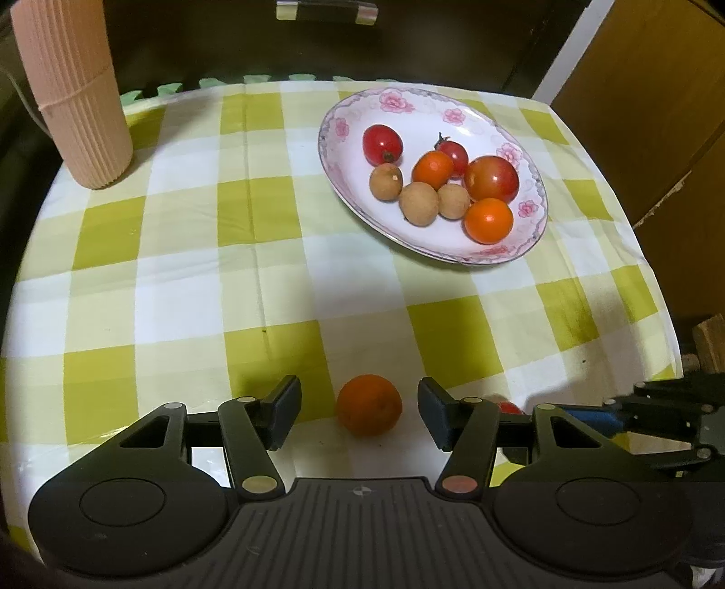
the flowered plate at (345, 123) z-depth ... 23.4 centimetres
the orange at (369, 404) distance to camera ... 16.1 centimetres
lens-to-surface at (502, 370) distance ... 20.8 centimetres
the surface at (263, 271) observed depth ... 19.9 centimetres
the surface at (357, 370) depth ... 18.9 centimetres
farthest of the surface at (264, 460) and the surface at (573, 242) ... The surface at (573, 242)
distance camera to the surface at (247, 139) ... 23.8 centimetres
